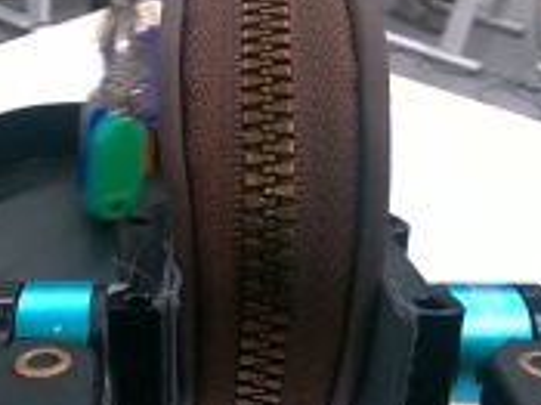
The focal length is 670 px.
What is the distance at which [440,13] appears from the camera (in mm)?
3014

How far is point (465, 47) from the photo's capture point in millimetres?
2791

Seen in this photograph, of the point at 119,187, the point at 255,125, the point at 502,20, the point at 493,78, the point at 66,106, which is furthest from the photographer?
the point at 502,20

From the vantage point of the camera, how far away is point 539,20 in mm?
3158

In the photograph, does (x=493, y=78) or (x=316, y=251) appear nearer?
(x=316, y=251)

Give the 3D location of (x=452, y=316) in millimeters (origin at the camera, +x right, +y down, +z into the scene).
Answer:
(20, 13, 77)

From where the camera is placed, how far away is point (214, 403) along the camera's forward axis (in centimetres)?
8.7

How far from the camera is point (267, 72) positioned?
80 mm

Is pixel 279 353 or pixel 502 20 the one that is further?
pixel 502 20

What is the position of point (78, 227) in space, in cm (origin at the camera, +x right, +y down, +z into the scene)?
(-8.6, 1.1, 29.3)

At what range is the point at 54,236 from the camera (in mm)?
283

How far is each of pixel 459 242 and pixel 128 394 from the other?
28.7cm

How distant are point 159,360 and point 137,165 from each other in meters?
0.209

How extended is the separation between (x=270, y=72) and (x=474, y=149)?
15.37 inches

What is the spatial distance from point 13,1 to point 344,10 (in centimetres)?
245.1

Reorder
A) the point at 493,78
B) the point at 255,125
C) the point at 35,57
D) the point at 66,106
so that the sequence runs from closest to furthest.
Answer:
the point at 255,125
the point at 66,106
the point at 35,57
the point at 493,78

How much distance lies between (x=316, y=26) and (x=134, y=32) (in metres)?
0.194

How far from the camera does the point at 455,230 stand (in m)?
0.358

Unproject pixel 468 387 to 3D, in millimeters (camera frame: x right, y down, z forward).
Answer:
(23, 22, 82)

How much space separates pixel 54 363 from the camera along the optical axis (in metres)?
0.070

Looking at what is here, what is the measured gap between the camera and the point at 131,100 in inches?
10.53

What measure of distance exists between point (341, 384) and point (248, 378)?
12 mm

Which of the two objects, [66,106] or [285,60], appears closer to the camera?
[285,60]
